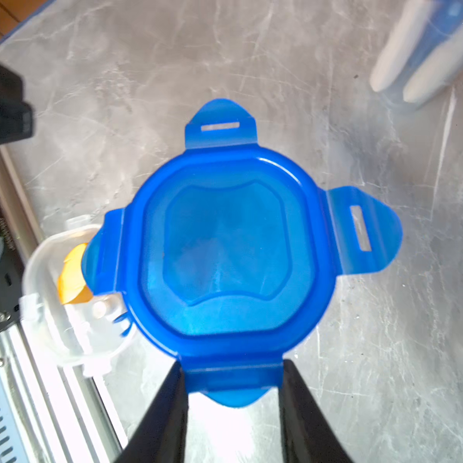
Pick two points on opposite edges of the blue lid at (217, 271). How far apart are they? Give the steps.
Actual size ≈ 8.0 cm
Opposite edges: (153, 343), (306, 173)
Apparent size = √((306 − 153)² + (343 − 173)²) = 229 px
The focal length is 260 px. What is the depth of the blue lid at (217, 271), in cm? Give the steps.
Distance = focal length × actual size ÷ apparent size = 260 × 8.0 ÷ 229 = 9.1 cm
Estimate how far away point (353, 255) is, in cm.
9.3
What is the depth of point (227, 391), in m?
0.088
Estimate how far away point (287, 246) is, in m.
0.094
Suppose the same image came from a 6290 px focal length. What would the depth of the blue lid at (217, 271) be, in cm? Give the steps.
Distance = focal length × actual size ÷ apparent size = 6290 × 8.0 ÷ 229 = 219.7 cm
